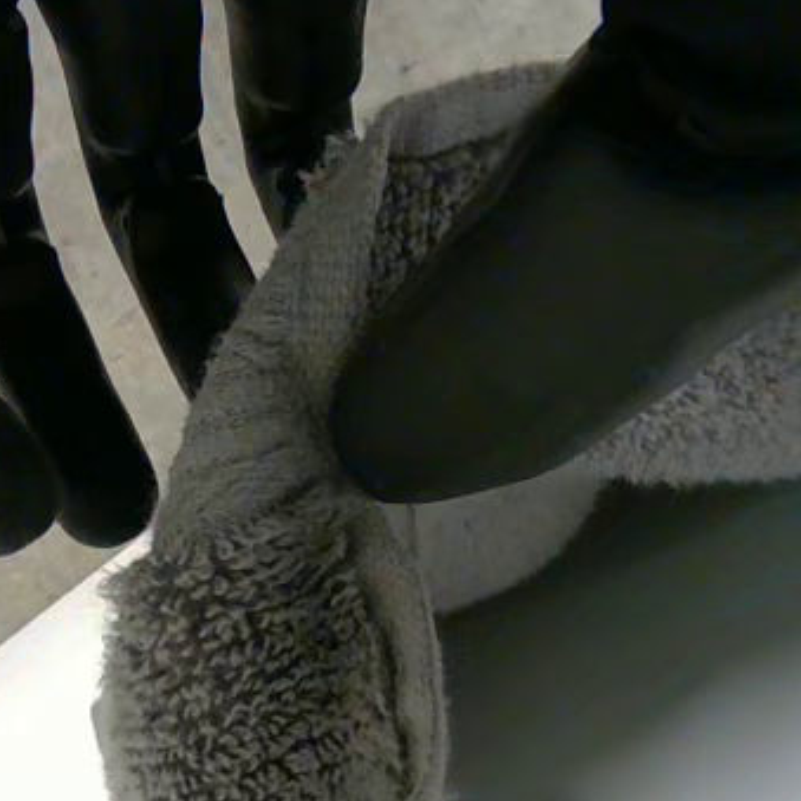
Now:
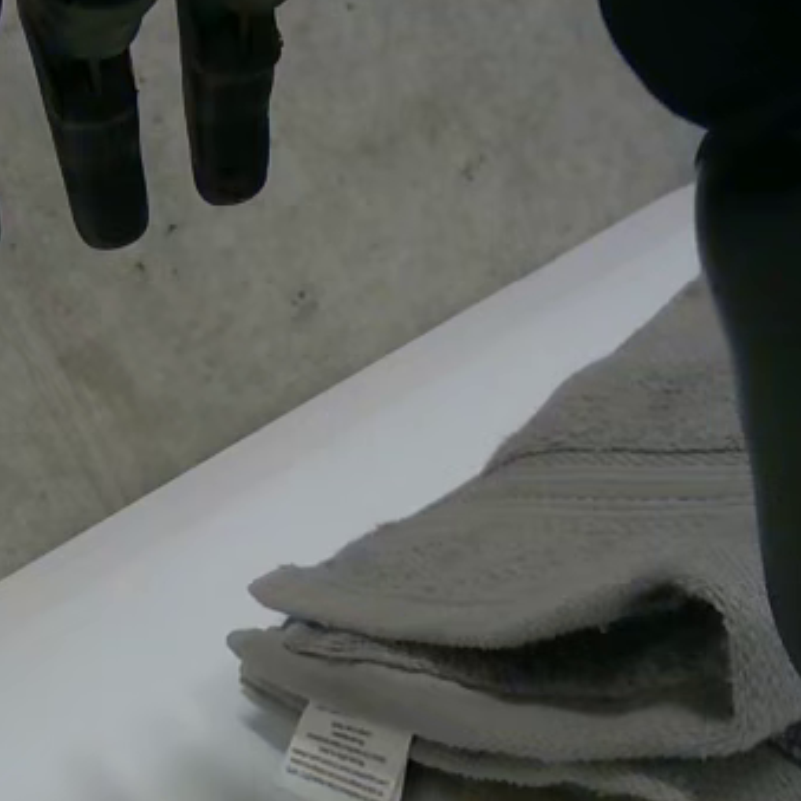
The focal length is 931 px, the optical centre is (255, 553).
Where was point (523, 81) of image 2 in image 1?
out of view
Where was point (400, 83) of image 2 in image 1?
out of view
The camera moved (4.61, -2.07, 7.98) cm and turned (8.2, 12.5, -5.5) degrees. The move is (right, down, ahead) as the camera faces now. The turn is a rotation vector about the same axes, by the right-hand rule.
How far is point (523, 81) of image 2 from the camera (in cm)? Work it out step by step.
In image 1: out of view, so can't triangulate
Depth ~ 81.7 cm
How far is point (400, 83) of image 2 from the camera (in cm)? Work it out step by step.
In image 1: out of view, so can't triangulate
Depth ~ 76.6 cm
